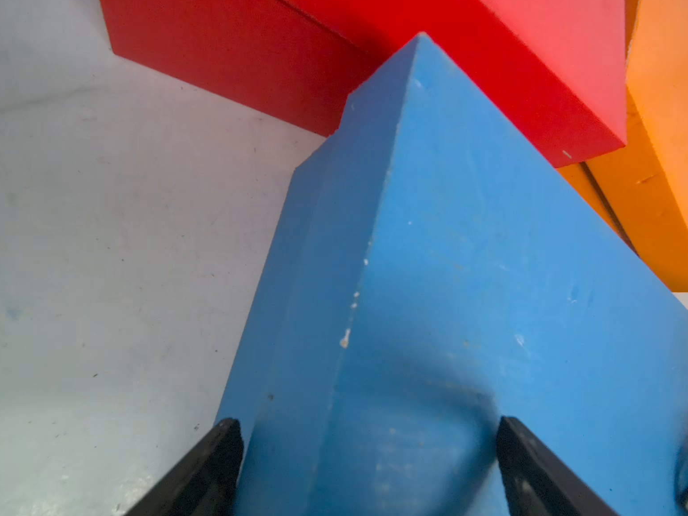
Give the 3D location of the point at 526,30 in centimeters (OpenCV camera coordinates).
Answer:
(7.2, -8.4, 11.5)

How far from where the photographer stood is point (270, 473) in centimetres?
7.6

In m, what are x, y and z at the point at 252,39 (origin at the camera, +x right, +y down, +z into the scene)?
(-0.038, -0.084, 0.126)

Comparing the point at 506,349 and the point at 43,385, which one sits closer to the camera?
the point at 506,349

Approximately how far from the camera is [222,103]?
0.165m

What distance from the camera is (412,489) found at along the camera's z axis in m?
0.076

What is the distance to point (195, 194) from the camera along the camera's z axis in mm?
156

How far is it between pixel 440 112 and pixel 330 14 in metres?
0.059

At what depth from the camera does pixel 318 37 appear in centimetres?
12.2

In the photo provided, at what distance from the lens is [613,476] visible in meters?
0.133

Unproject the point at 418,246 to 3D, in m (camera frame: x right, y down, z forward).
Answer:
(0.021, -0.003, 0.081)

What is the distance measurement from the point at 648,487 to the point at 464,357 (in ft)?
0.564

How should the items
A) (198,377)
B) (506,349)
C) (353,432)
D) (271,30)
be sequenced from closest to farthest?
(353,432) < (506,349) < (271,30) < (198,377)

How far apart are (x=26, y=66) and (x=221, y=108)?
0.073m

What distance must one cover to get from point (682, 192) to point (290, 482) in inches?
13.70

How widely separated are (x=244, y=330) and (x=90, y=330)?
0.209 feet

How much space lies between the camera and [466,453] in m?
0.084

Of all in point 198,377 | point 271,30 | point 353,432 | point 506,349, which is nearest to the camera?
point 353,432

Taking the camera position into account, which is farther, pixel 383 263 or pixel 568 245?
pixel 568 245

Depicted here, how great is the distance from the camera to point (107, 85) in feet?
0.460

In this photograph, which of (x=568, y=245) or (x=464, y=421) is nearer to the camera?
(x=464, y=421)

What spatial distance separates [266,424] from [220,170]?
0.125 metres

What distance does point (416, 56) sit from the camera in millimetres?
87
